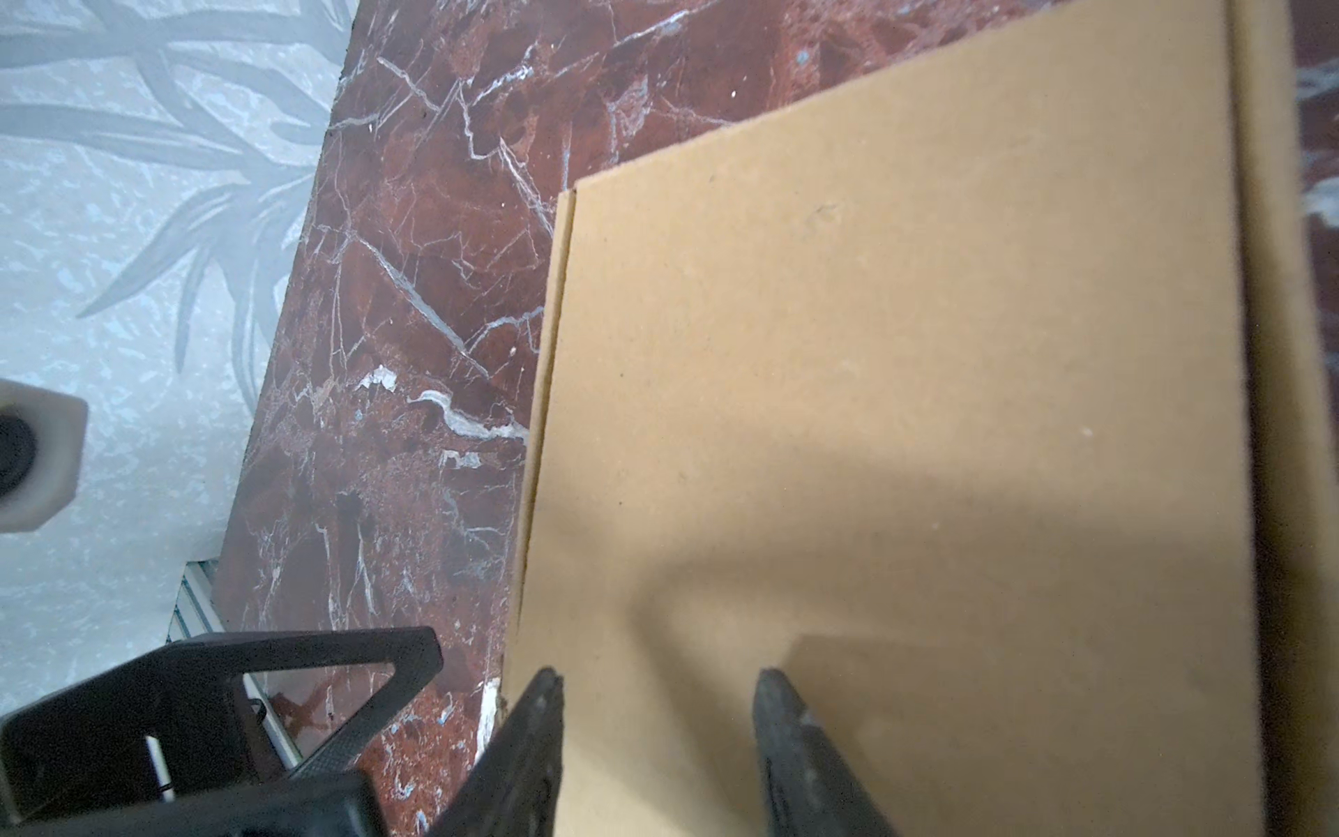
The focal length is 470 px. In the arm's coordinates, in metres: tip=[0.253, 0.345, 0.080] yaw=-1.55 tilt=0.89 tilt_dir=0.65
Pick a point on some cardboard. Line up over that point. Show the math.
Cardboard: at (890, 469)
Where the gripper would land: (688, 672)
Offset right in the image ≈ 0.046 m
Offset up in the image ≈ 0.040 m
Image right, in the arm's axes = (cos(yaw), sin(yaw)) = (cos(-1.55), sin(-1.55)) = (0.021, -1.000)
Image up, in the arm's axes = (-sin(yaw), cos(yaw)) = (1.000, 0.021)
Move = offset right · image right + offset up · image up = 0.046 · (0.021, -1.000) + 0.040 · (1.000, 0.021) = (0.041, -0.045) m
New position = tip + move = (0.253, 0.345) + (0.041, -0.045) = (0.294, 0.300) m
Distance to move = √(0.041² + (-0.045)²) = 0.061 m
Lined up before the move (within 0.02 m)? 0.061 ≥ 0.02, so no
